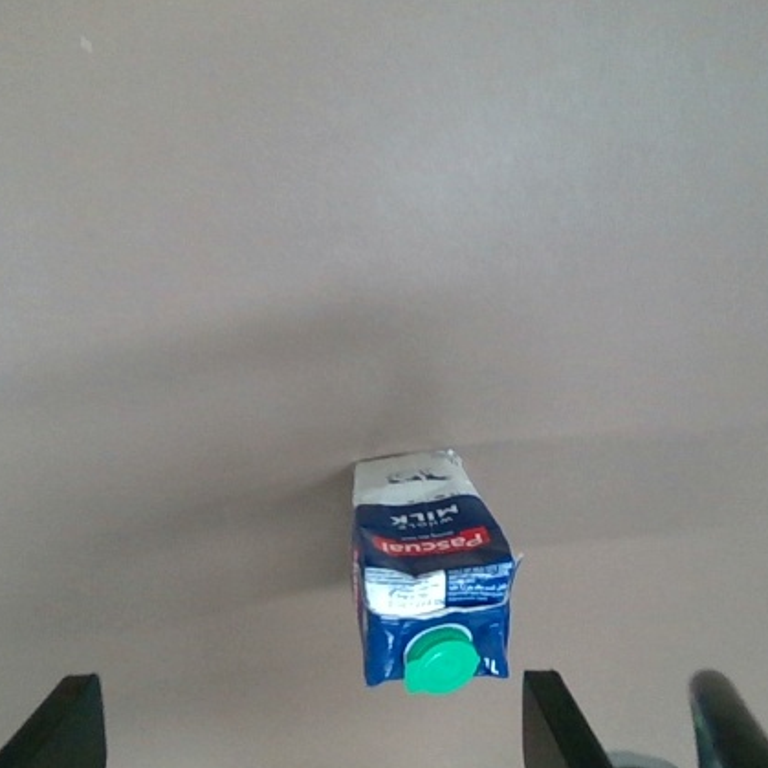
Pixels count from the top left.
<question>What's the distance from my viewpoint to the green screw cap (millimeters)? Tell me briefly.</question>
<answer>From the viewpoint of this photo, the green screw cap is 318 millimeters away.</answer>
<question>In this image, is the green screw cap narrower than 14 millimeters? Return a boolean.</question>
<answer>false</answer>
